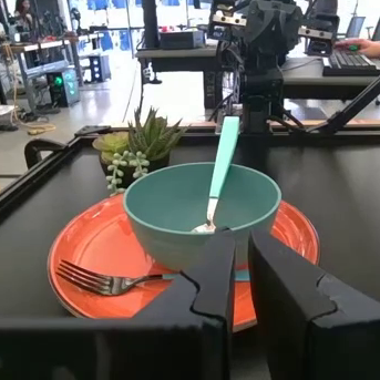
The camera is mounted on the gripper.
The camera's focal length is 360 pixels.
**How far ahead of your fingertips is the bowl at 184,220, counting only the way the gripper faces? Report lengths in millimetres.**
About 272 mm along the axis.

**Say whether the silver fork at 102,280 is left of the gripper. (yes/no)**
yes

**What's the approach distance from the fingertips to the silver fork at 102,280? Report lengths in millimetres.**
It's 179 mm.

